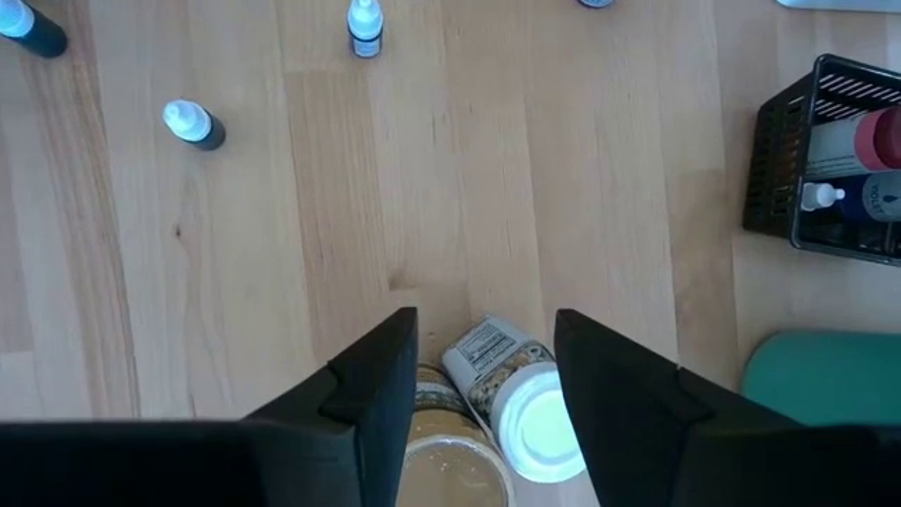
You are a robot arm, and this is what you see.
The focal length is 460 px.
Where along the depth axis is the black bin at column 849, row 89, counting from the camera? In millimeters, please.
Answer:
281
Which way should you move, and how far in each direction, so you point directly at the black bin at column 849, row 89? In millimeters, please. Positive means right and down.
Answer:
[237, -51]
How far must the arm move sideways so the gripper is aligned with the white-lidded jar at column 499, row 364? In millimeters, please. Count right as positive.
Answer:
12
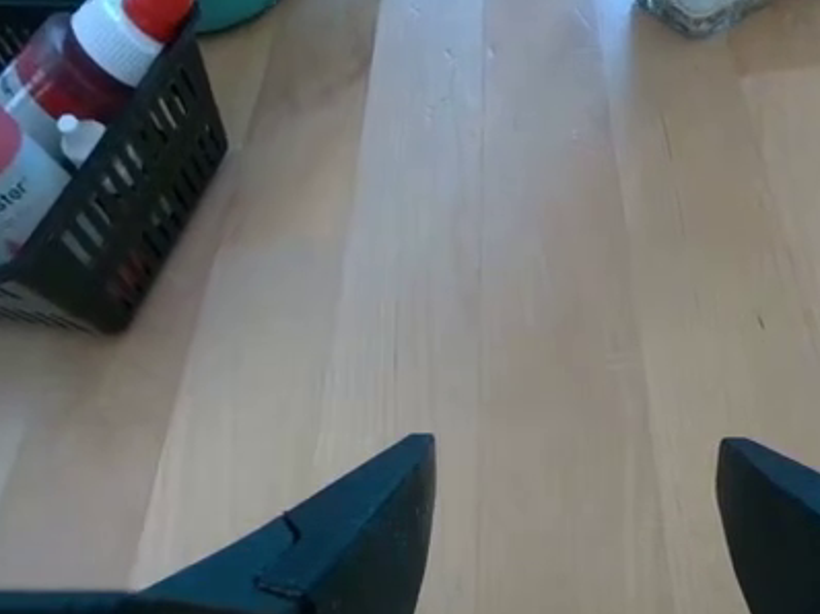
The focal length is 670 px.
Where along the depth axis is the red-capped bottle at column 75, row 75, counting from the camera? In millimeters, please.
Answer:
202
Which way should you move, and how far in each direction, so you point directly at the red-capped bottle at column 75, row 75? In millimeters, please. Positive means right and down.
Answer:
[-145, -65]
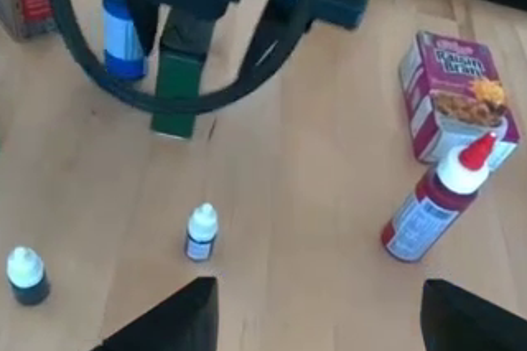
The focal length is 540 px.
Where along the depth axis is the bottle at column 440, row 198, counting from the camera? In millimeters, please.
Answer:
330
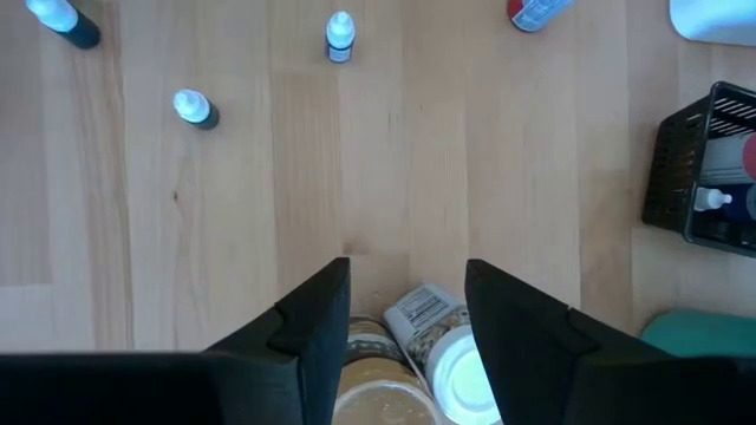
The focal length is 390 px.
Where along the depth axis is the white-lidded jar at column 427, row 318, counting from the camera? In millimeters, please.
Answer:
220
